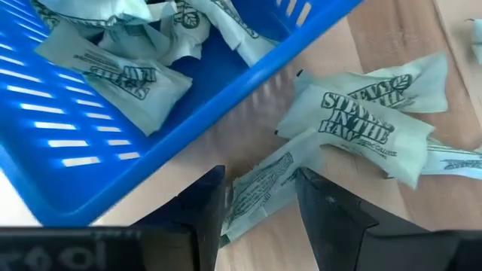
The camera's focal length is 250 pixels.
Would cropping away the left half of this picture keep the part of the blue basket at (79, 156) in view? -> no
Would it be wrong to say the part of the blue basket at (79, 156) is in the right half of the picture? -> yes
